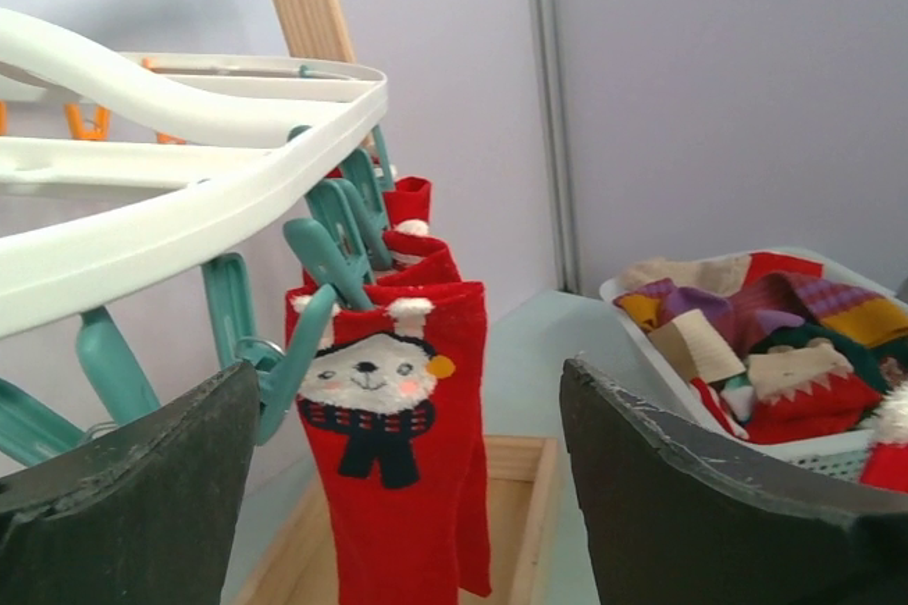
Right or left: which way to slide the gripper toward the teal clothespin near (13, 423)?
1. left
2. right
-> 1.
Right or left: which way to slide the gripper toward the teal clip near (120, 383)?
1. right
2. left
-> 2.
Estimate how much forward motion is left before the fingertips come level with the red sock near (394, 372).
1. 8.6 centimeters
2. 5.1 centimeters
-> 2.
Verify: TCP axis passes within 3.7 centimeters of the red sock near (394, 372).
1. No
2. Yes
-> 1.
